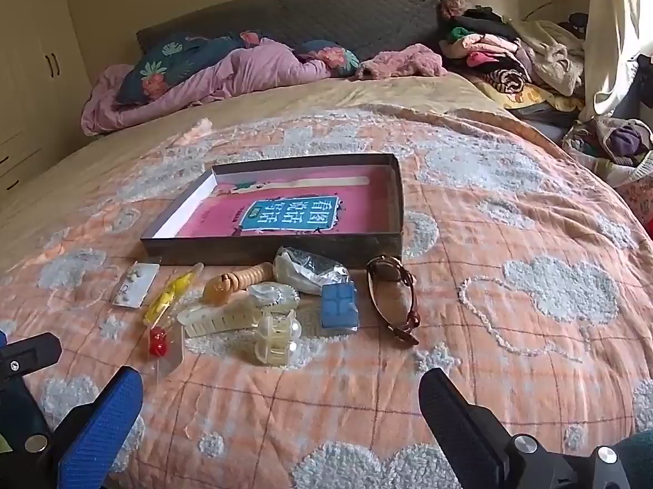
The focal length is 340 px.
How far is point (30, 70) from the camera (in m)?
1.679
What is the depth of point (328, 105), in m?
0.966
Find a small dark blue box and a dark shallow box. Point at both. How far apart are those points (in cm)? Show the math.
Small dark blue box: pixel (338, 296), depth ≈ 28.9 cm
Dark shallow box: pixel (202, 226), depth ≈ 45.5 cm
Gap in the image plane ≈ 17.8 cm
Depth gap = 45.5 - 28.9 = 16.6 cm
Total distance = sqrt(gap in the image plane^2 + depth gap^2) = sqrt(17.8^2 + 16.6^2) = 24.3 cm
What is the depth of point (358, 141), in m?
0.638
